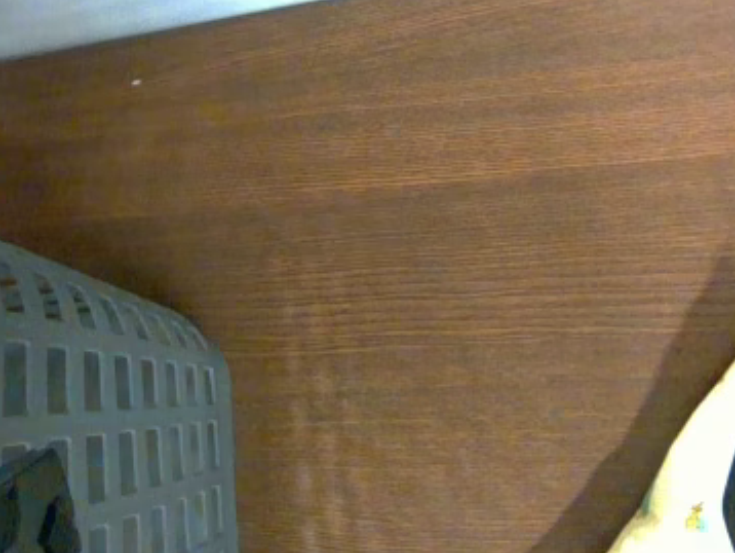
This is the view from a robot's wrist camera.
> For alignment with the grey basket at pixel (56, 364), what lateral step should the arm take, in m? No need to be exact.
Roughly 0.15 meters left.
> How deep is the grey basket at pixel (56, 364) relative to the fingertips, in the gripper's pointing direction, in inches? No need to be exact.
About 6 inches along the axis.
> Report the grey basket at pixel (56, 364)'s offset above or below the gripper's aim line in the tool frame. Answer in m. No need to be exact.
Shift 0.10 meters down.
